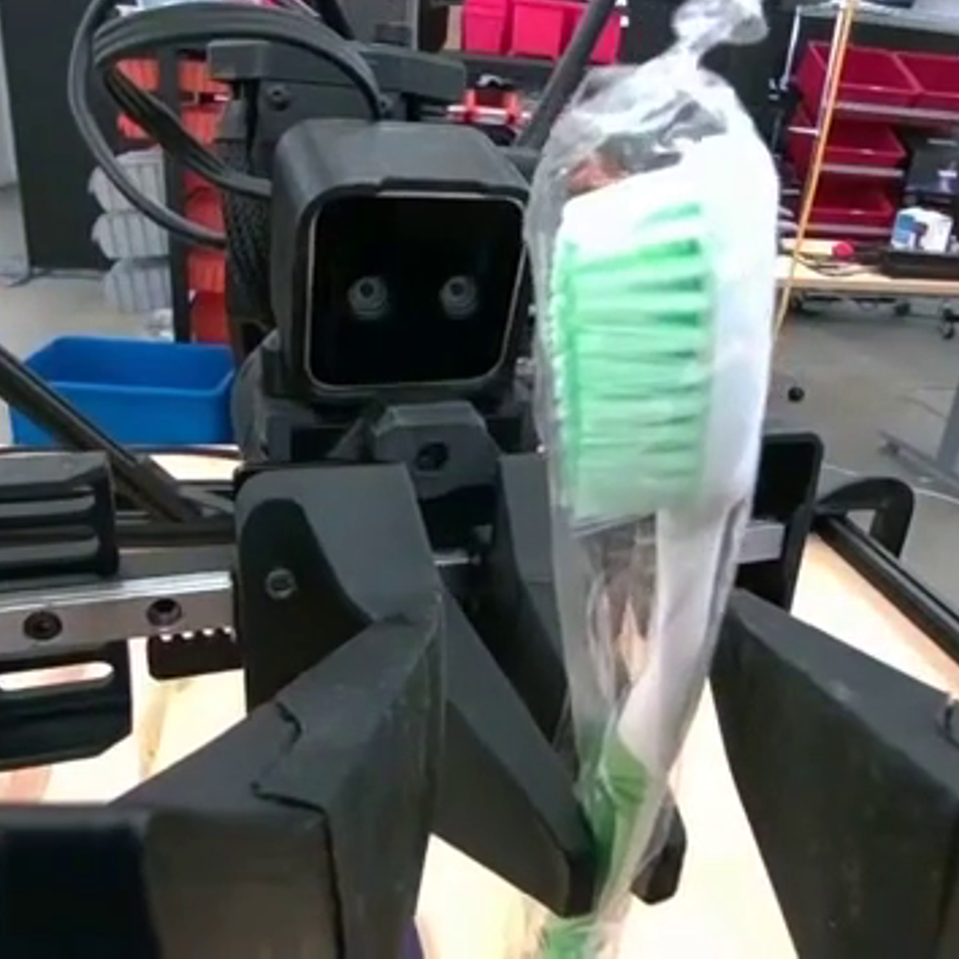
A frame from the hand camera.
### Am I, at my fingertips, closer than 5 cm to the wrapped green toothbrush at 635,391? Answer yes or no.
Yes.

